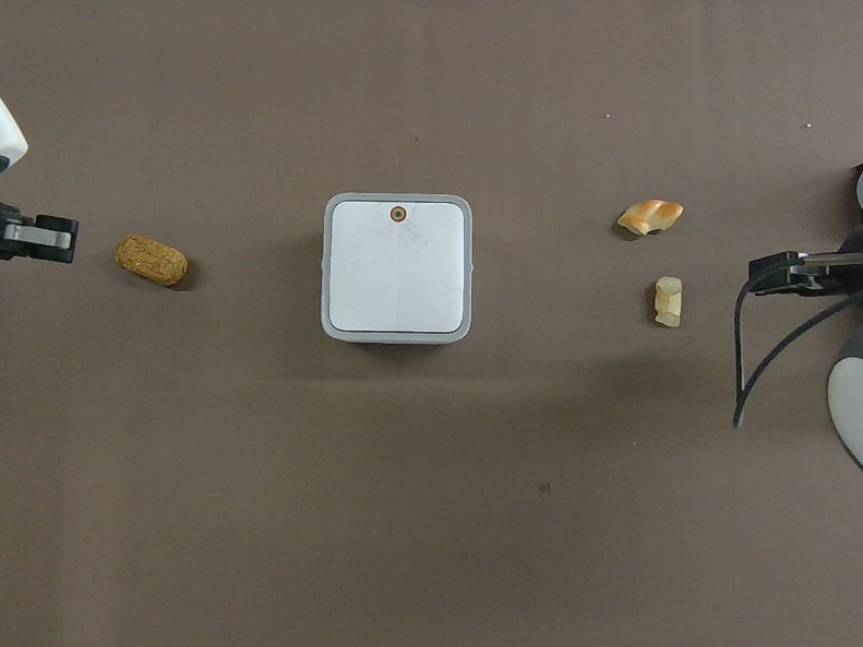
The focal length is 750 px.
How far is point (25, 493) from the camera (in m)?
0.828
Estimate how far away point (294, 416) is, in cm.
85.9
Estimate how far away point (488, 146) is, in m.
0.900
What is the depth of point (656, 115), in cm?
91.1
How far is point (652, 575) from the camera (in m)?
0.843
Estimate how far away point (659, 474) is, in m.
0.854
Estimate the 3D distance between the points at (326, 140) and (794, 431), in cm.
64.1
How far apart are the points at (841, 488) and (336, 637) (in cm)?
59.4
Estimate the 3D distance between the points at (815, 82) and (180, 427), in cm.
86.9
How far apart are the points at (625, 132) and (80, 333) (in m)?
0.684
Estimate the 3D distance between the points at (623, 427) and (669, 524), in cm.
11.9
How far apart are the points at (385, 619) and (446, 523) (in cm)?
12.2
